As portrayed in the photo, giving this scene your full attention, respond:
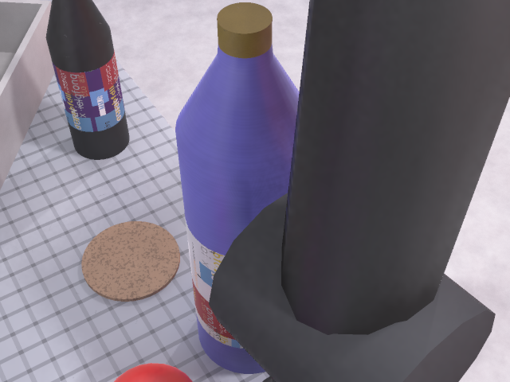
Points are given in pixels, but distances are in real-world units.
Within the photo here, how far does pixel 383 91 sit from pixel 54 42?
48.6 cm

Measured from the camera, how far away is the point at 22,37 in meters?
0.86

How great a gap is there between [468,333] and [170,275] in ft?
1.15

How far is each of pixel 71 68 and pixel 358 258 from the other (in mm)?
452

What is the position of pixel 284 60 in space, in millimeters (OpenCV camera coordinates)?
(85, -370, 2024)

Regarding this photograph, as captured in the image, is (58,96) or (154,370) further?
(58,96)

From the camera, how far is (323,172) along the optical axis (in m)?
0.28

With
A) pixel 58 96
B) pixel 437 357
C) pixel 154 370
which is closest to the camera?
pixel 437 357

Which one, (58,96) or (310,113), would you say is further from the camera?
(58,96)

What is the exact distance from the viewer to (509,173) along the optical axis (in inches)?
67.73

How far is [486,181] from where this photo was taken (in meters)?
1.70

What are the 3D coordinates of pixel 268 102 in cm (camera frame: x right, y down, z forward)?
(0.8, -5.0, 40.2)

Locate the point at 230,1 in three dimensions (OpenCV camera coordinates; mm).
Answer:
(-76, -595, 2234)

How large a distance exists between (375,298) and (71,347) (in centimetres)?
36.8

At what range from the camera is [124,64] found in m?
2.01

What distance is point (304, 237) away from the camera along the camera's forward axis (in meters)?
0.31

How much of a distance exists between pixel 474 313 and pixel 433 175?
0.351 feet

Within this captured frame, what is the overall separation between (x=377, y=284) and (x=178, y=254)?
38.1 centimetres

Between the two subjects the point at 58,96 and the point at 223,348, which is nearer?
the point at 223,348

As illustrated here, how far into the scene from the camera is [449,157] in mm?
254

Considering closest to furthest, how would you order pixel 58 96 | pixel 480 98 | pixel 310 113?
1. pixel 480 98
2. pixel 310 113
3. pixel 58 96

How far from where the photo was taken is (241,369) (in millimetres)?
579

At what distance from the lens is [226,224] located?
0.45m
